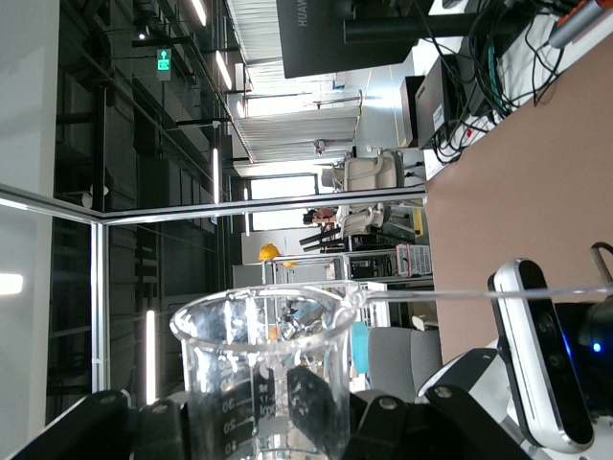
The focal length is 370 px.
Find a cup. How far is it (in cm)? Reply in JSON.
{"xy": [266, 356], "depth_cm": 9.5}
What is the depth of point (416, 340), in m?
1.874
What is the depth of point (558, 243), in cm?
61.7
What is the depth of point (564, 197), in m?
0.592
